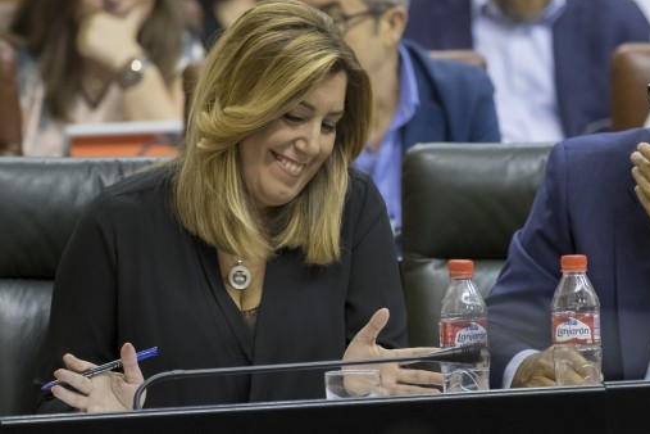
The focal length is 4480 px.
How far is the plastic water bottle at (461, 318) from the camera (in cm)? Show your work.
Edge pixels: (461, 259), (465, 392)
Actual size parallel to the image plane ≈ 14.8 cm
Size in the image = √((465 − 461)² + (392 − 259)²) = 133 px
Distance = focal length × actual size ÷ size in the image = 4480 × 14.8 ÷ 133 = 498.5 cm
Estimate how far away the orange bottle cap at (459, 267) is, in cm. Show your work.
Edge pixels: (447, 268), (474, 268)
Actual size parallel to the image plane ≈ 3.0 cm
Size in the image = 474 − 447 = 27 px
Distance = focal length × actual size ÷ size in the image = 4480 × 3.0 ÷ 27 = 497.8 cm
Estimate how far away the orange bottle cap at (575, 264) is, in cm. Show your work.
Edge pixels: (560, 263), (587, 263)
Actual size parallel to the image plane ≈ 3.0 cm
Size in the image = 587 − 560 = 27 px
Distance = focal length × actual size ÷ size in the image = 4480 × 3.0 ÷ 27 = 497.8 cm
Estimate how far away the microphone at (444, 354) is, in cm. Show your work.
Edge pixels: (136, 390), (485, 343)
Actual size parallel to the image plane ≈ 36.6 cm
Size in the image = √((485 − 136)² + (390 − 343)²) = 352 px
Distance = focal length × actual size ÷ size in the image = 4480 × 36.6 ÷ 352 = 465.8 cm
